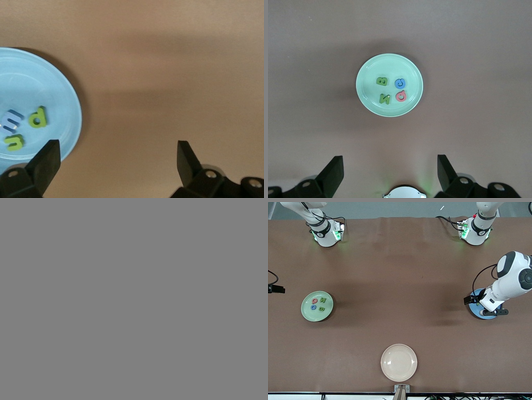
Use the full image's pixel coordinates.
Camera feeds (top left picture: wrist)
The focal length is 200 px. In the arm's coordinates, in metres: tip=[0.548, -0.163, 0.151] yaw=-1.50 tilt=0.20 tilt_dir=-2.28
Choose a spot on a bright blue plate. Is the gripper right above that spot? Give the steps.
Bright blue plate: pixel (20, 105)
Spot straight below the gripper: (110, 93)
Offset right in the image ≈ -0.135 m
Offset up in the image ≈ -0.009 m
Image right, in the arm's axes = (cos(yaw), sin(yaw)) = (cos(-1.50), sin(-1.50)) = (0.071, -0.997)
Image up, in the arm's axes = (-sin(yaw), cos(yaw)) = (0.997, 0.071)
Move = offset right · image right + offset up · image up = -0.135 · (0.071, -0.997) + (-0.009) · (0.997, 0.071) = (-0.019, 0.134) m
Goal = tip + move = (0.548, -0.163) + (-0.019, 0.134) = (0.529, -0.029) m
Length of the move = √((-0.019)² + 0.134²) = 0.135 m
Lined up (within 0.02 m)? 0.135 ≥ 0.02, so no
